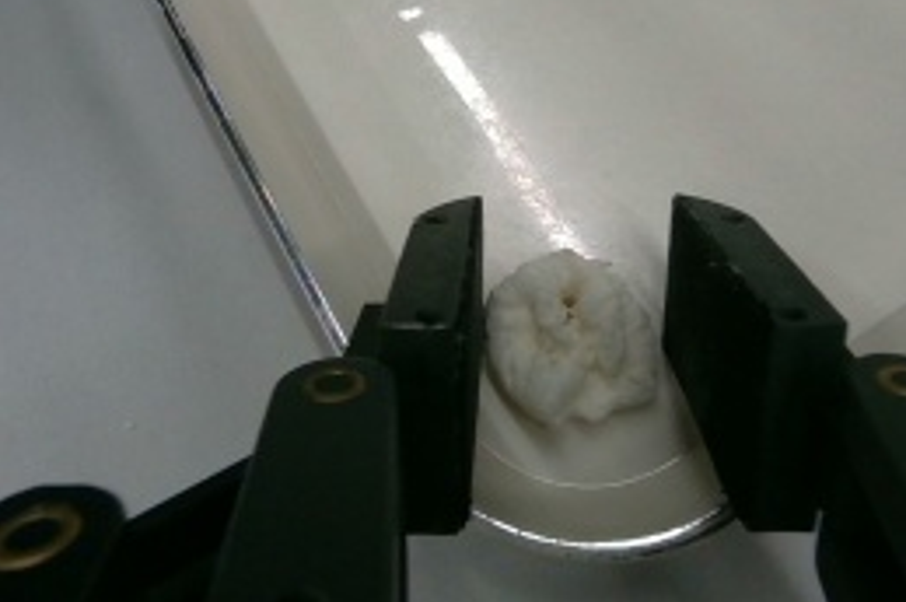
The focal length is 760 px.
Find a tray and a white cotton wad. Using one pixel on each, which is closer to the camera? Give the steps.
Tray: at (855, 15), depth ~ 13.2 cm
White cotton wad: at (571, 344), depth ~ 9.1 cm
Compare the depths: 9.1 < 13.2
Closer to the camera: white cotton wad
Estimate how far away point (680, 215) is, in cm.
9.1
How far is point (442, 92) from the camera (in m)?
0.130
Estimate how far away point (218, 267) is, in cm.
12.1
